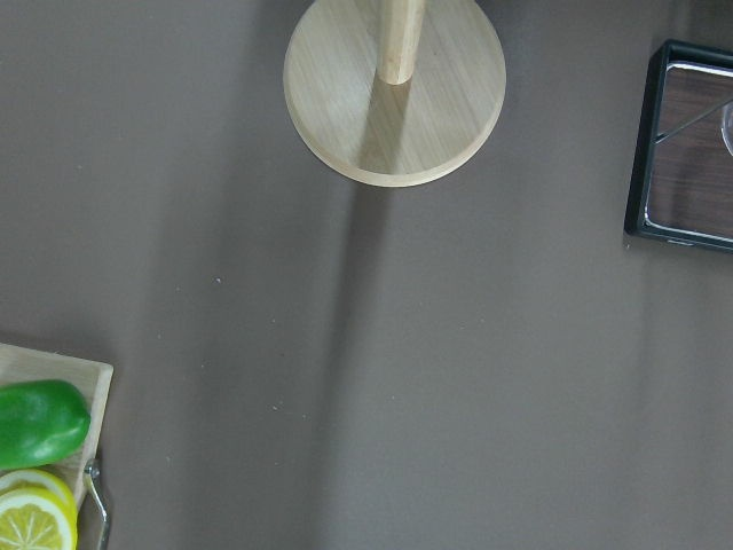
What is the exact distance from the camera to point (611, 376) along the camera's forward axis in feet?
1.140

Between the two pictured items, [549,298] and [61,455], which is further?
[549,298]

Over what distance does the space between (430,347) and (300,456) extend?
0.110 metres

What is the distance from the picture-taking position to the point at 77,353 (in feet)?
1.150

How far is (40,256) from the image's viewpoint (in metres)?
0.356

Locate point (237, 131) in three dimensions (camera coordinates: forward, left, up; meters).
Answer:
(0.363, 0.089, 0.097)

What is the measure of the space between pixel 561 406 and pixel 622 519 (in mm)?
81

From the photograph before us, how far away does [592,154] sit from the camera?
360 millimetres

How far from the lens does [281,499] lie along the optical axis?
34.2 cm

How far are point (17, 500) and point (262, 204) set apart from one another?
9.16 inches

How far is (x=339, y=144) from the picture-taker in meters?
0.351

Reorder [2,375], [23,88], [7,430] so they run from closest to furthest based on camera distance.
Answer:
[7,430], [2,375], [23,88]

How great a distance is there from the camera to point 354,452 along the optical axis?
1.128 ft

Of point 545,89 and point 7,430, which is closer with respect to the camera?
point 7,430

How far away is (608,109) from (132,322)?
1.158 ft

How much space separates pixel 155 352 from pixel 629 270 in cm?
31.9

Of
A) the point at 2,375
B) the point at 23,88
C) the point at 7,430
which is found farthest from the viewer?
the point at 23,88

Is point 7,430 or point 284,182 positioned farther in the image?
point 284,182

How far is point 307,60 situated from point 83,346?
0.796ft

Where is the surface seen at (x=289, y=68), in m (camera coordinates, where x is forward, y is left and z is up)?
(0.357, 0.053, 0.138)

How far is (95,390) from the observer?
0.332 m

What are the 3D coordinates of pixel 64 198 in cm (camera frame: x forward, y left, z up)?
(35.9, 20.6, 5.1)

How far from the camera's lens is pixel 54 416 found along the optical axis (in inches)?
11.69
